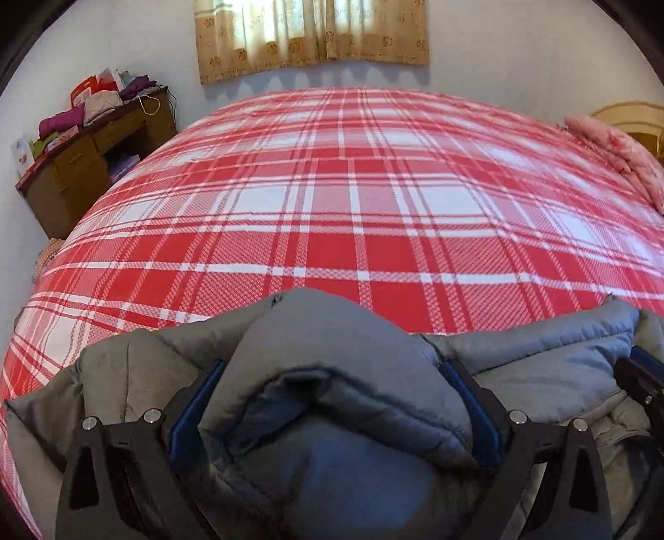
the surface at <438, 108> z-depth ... 48.7cm.
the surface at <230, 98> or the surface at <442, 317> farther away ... The surface at <230, 98>.
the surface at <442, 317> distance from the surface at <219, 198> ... 22.1cm.
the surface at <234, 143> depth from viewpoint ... 34.4cm.
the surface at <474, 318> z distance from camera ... 12.9cm.
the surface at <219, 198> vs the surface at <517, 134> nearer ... The surface at <219, 198>.
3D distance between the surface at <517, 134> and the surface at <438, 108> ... 19.6cm.
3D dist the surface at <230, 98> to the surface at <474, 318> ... 201.9cm.
